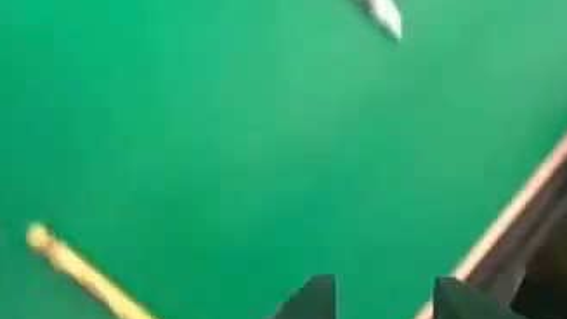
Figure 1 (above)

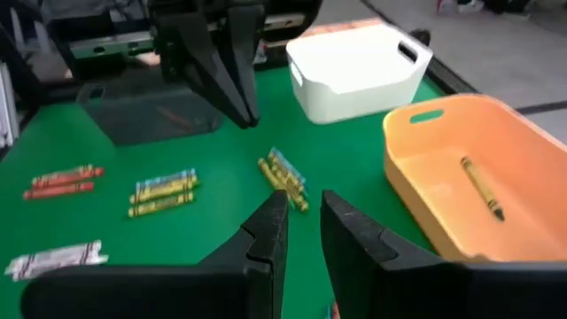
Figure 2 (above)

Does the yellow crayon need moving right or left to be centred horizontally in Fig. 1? right
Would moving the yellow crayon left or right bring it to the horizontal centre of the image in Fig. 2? right
